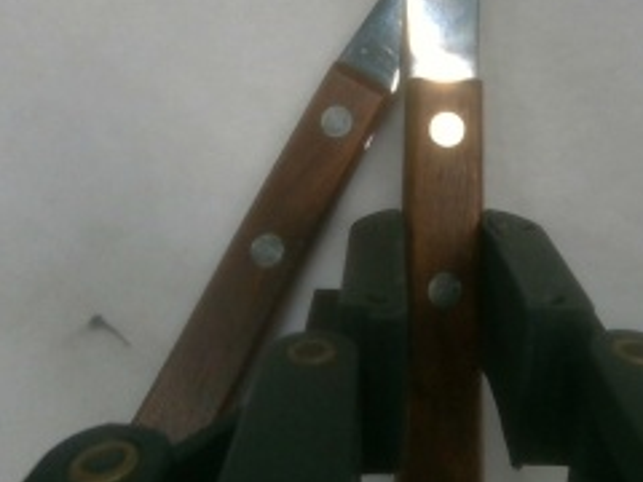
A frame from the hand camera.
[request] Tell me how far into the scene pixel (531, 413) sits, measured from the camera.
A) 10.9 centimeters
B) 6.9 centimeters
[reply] B
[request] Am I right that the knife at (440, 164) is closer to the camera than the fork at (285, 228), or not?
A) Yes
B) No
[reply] A
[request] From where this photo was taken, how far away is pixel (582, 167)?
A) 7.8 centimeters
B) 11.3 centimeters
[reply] B
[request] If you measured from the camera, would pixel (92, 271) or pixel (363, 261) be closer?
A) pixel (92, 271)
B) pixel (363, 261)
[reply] B
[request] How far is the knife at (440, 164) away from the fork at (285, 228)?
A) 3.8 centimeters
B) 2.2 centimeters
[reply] A
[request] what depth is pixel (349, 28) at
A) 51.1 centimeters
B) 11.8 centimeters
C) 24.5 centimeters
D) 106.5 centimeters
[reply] B
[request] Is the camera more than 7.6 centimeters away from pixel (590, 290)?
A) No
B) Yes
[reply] B
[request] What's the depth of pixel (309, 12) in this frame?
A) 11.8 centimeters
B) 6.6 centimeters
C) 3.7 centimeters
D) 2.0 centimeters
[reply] A
